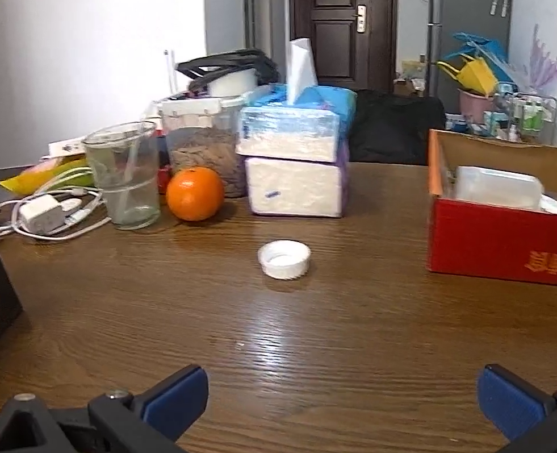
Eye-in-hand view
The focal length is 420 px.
**Question:** how much further is the point at (195, 30) than the point at (218, 277) from the cam
**Answer:** 209.8 cm

**Question:** how much further is the white plastic bottle cap at (284, 259) than the point at (448, 319) from the cam
**Answer:** 7.2 cm

**Question:** how much further is the point at (235, 186) than the tabletop at (347, 327) from the cam
**Answer:** 21.5 cm

**Question:** how much further is the point at (137, 117) than the point at (243, 405) from the cam
**Answer:** 258.2 cm

**Question:** Looking at this photo, what's the depth of the point at (279, 136)?
**Answer:** 41.6 cm

**Question:** Estimate the true distance between the tabletop at (347, 327) and the point at (195, 30).
**Answer:** 260.3 cm

